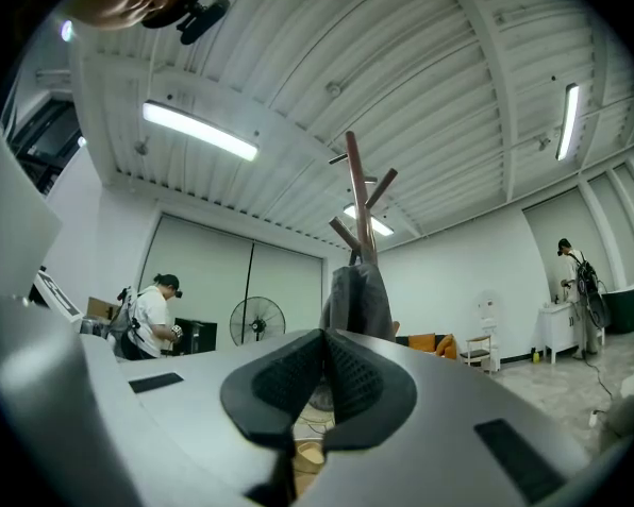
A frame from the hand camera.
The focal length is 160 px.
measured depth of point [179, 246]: 3.0 metres
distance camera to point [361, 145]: 2.1 metres
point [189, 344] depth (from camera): 1.8 metres
